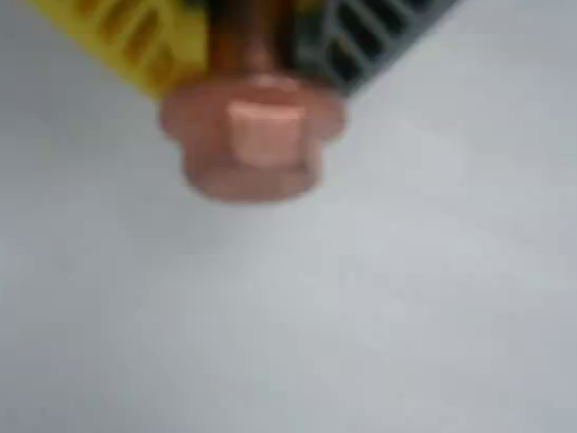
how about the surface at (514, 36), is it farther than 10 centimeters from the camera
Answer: Yep
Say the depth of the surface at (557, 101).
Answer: It's 19.7 centimeters away.
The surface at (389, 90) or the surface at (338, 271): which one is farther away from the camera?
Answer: I think the surface at (389, 90).
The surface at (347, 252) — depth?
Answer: 17.0 centimeters from the camera.
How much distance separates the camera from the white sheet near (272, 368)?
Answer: Maybe 15.5 centimeters.
